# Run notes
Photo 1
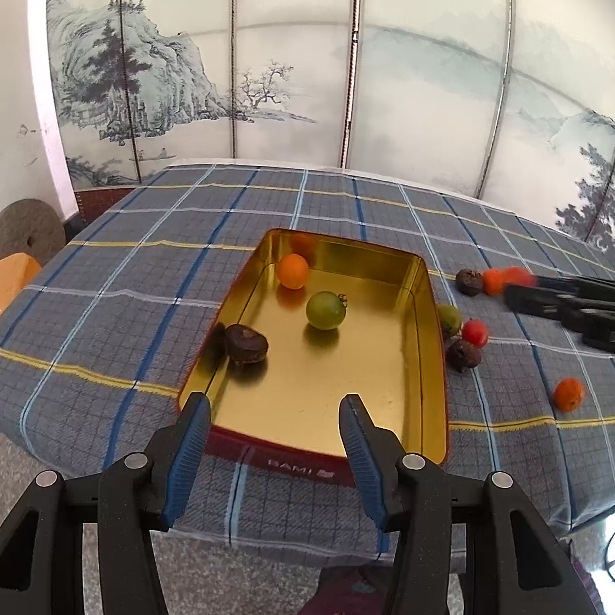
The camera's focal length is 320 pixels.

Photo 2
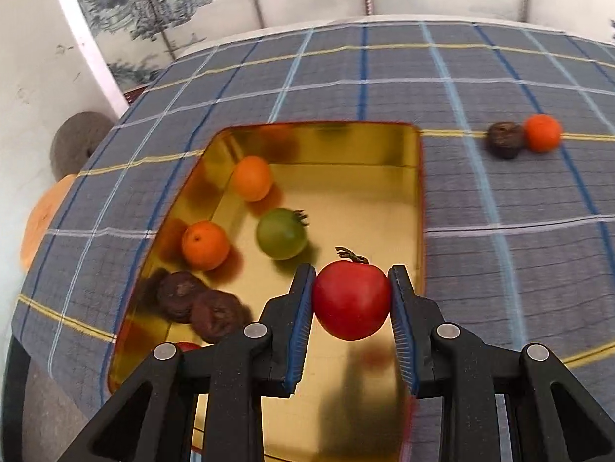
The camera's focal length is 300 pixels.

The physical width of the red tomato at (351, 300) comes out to 2.9 centimeters.
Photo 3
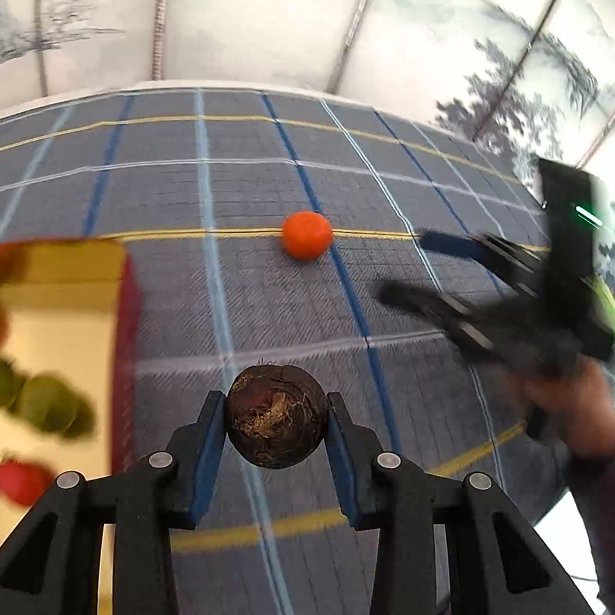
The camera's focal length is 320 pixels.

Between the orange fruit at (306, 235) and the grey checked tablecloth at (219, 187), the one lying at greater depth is the grey checked tablecloth.
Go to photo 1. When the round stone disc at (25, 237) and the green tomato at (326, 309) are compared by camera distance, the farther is the round stone disc.
